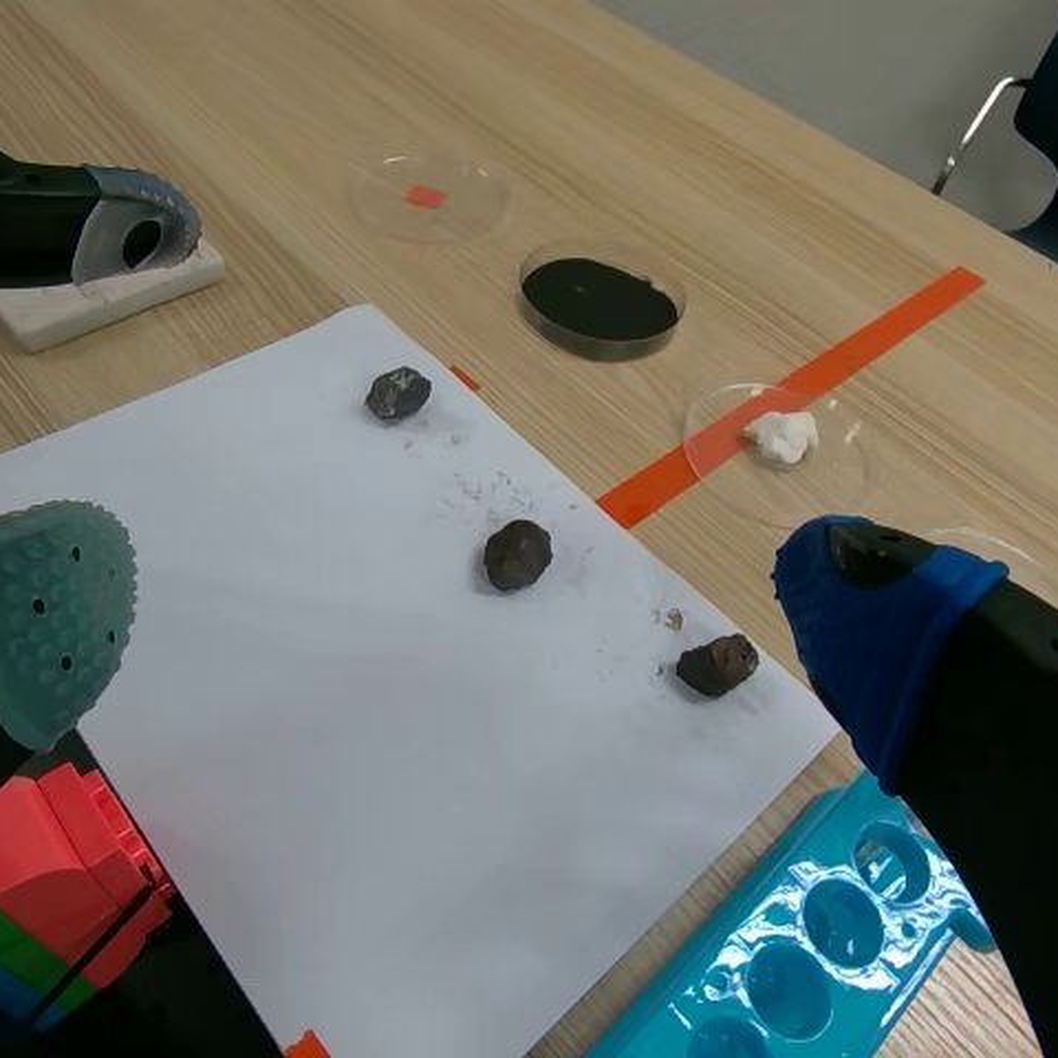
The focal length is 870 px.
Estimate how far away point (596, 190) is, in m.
0.531
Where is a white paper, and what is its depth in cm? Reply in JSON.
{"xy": [424, 792], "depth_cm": 28.5}
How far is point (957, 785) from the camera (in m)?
0.089
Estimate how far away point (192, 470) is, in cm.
35.6
